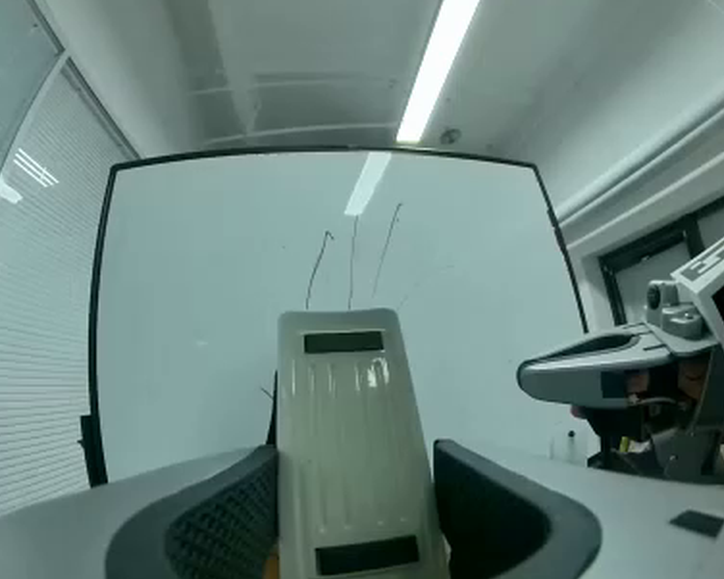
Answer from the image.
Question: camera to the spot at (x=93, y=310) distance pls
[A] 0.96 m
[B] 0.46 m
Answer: [B] 0.46 m

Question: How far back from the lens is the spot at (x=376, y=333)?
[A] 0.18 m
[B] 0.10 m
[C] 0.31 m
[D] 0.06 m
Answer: [B] 0.10 m

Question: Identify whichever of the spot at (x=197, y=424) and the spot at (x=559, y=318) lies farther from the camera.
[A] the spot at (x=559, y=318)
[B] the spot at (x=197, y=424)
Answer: [A] the spot at (x=559, y=318)

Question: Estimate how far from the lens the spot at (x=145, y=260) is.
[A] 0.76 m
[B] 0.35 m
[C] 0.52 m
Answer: [C] 0.52 m

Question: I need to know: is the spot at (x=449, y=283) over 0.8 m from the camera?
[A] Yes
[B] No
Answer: [B] No

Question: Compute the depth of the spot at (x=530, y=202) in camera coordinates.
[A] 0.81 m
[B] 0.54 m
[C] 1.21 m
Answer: [A] 0.81 m

